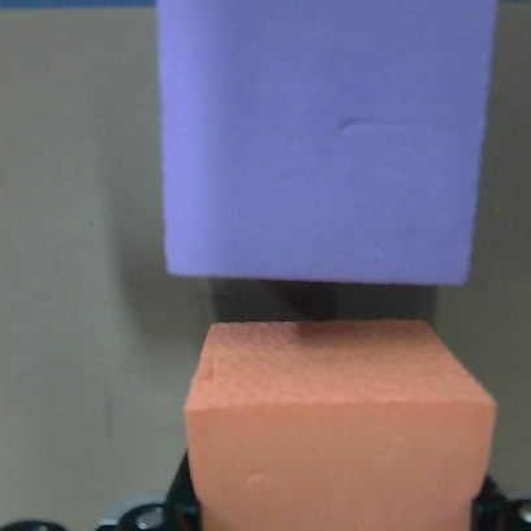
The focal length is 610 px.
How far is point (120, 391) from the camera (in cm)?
19.2
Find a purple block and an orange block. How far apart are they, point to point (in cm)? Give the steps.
Purple block: pixel (324, 120), depth ≈ 11.0 cm
Orange block: pixel (339, 435), depth ≈ 11.8 cm
Gap in the image plane ≈ 5.9 cm
Depth gap = 11.8 − 11.0 = 0.8 cm
Distance = √(gap in the image plane² + depth gap²) = √(5.9² + 0.8²) = 6.0 cm
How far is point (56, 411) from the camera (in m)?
0.194
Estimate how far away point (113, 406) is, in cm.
19.4
